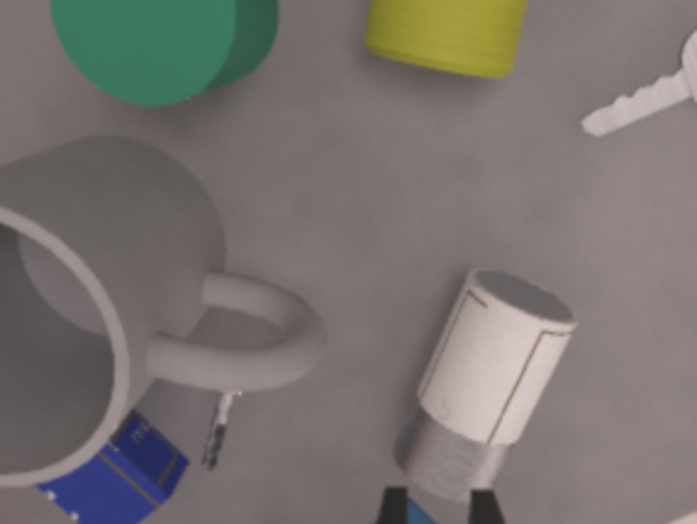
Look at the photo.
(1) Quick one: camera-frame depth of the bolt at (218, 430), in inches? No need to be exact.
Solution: 10 in
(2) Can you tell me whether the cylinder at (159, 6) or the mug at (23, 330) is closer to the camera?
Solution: The cylinder
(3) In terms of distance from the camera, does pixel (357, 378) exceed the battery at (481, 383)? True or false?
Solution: True
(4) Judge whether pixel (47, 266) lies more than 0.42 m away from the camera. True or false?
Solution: False
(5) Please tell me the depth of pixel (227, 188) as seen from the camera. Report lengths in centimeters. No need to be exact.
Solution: 24 cm
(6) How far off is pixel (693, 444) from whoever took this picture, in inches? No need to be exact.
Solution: 10 in
